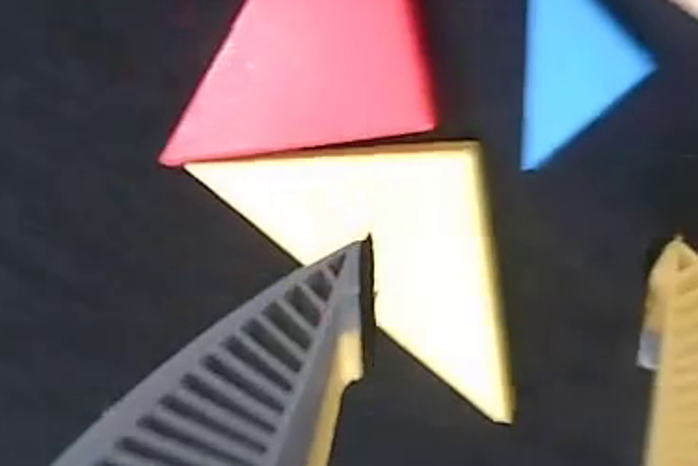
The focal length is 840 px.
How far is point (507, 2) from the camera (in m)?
0.178
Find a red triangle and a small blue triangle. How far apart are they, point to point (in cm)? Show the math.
Red triangle: pixel (319, 64), depth ~ 19.1 cm
Small blue triangle: pixel (585, 62), depth ~ 17.6 cm
Offset across the image ~ 5.7 cm
Depth offset = 19.1 - 17.6 = 1.5 cm
Total distance = sqrt(offset across the image**2 + depth offset**2) = sqrt(5.7**2 + 1.5**2) = 5.9 cm
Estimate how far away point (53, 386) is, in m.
0.241
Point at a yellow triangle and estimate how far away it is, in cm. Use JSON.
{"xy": [410, 194], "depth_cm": 19.4}
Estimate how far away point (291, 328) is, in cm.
10.8
